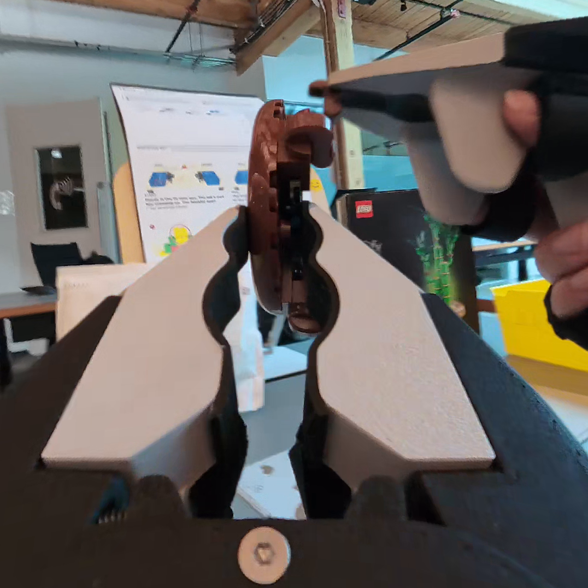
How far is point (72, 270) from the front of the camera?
55.7 centimetres

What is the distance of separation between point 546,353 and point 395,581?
675 millimetres

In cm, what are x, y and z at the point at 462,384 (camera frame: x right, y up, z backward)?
(2.8, -1.5, -7.8)

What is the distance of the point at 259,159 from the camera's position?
12.8 centimetres

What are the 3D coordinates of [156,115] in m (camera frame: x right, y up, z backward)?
(-0.223, 0.292, -0.673)

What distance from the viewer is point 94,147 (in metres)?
4.042

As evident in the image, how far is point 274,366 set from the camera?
2.386 feet

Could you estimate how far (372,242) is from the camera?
65.4 centimetres

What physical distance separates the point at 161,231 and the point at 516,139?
0.525 metres

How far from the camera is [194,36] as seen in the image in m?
4.551

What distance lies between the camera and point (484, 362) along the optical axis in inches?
3.23

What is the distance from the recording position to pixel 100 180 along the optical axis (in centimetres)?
407.9

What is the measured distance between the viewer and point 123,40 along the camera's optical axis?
424.6 centimetres

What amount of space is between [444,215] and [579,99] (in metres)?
0.061

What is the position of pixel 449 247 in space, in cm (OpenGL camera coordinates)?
(23.4, 7.7, -67.3)
